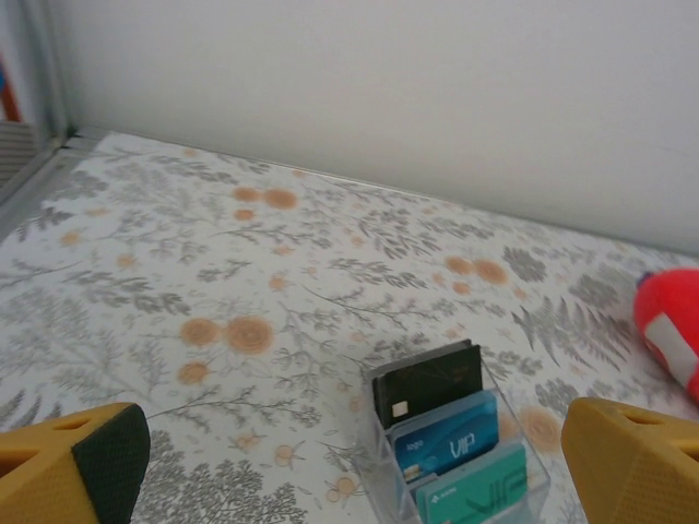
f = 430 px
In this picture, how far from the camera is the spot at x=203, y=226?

45.2 centimeters

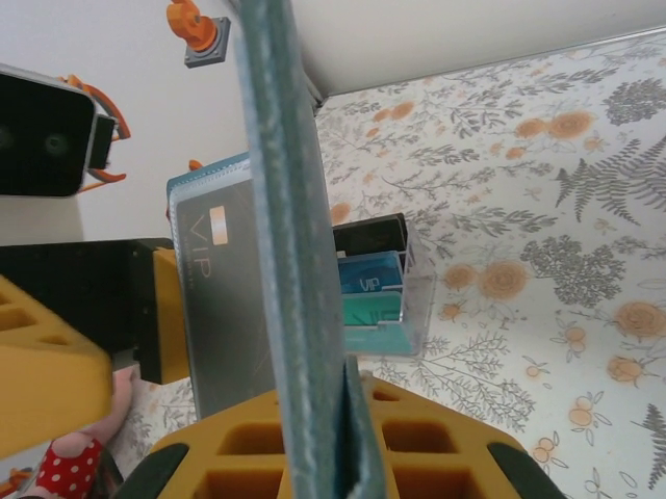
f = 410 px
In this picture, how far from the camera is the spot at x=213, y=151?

77.0 centimeters

